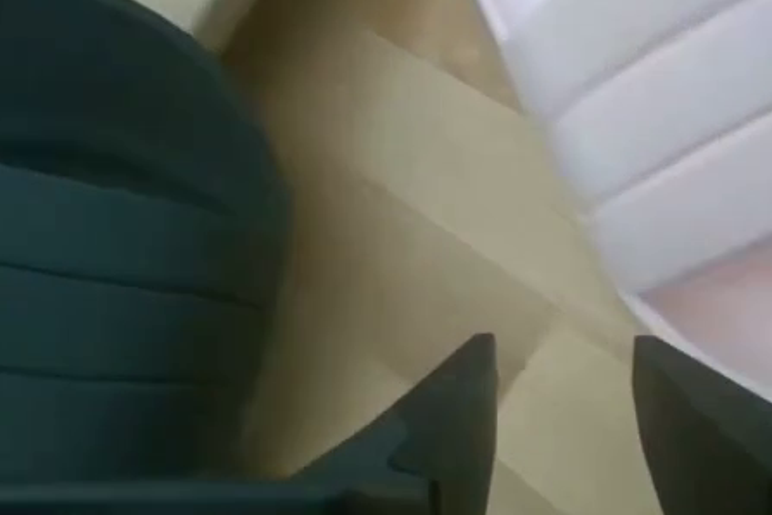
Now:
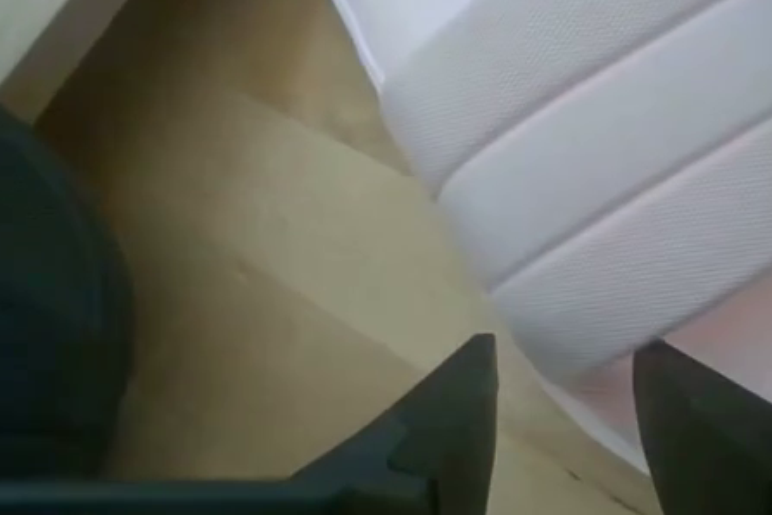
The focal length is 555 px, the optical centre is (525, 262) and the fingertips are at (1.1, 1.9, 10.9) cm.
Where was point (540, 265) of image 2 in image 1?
[633, 192]
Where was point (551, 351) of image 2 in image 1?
[633, 266]
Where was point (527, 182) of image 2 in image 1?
[622, 119]
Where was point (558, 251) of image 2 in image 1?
[644, 179]
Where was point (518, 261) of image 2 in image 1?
[615, 188]
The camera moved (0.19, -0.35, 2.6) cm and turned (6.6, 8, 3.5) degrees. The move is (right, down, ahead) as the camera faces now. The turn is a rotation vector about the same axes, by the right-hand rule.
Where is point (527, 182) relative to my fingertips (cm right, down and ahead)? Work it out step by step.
Same point in image 1: (622, 119)
Lens distortion: small
Corrected for the turn = (622, 119) rotated by (-6.6, -8, -3.5) degrees = (536, 184)
Parallax in x = 536 - 527 = 9 px, too small to triangulate
Estimated depth: about 10.1 cm
Right of the camera = (x - centre x) * depth / focal length = (527 - 525) * 10.1 / 555 = 0.0 cm
Down from the camera = (y - centre y) * depth / focal length = (182 - 262) * 10.1 / 555 = -1.5 cm
Offset = (right, down, depth) - fingertips = (0.0, -1.5, 10.1) - (1.1, 1.9, 10.9) = (-1.1, -3.4, -0.8) cm
Between the fingers? no
